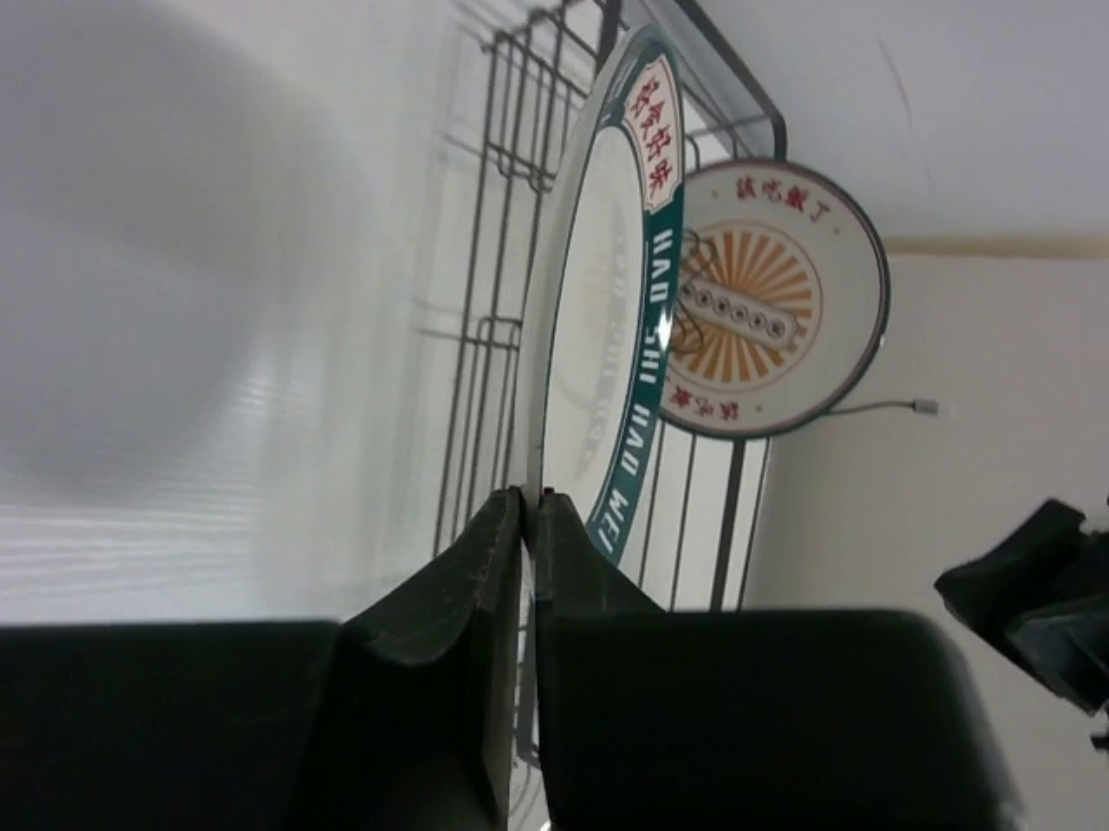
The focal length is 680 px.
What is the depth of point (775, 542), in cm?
112.6
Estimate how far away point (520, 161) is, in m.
0.418
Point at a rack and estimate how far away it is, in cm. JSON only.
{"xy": [544, 56], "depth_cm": 42.2}
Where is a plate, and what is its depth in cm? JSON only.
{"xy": [784, 307], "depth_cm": 47.8}
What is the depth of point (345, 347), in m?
0.335
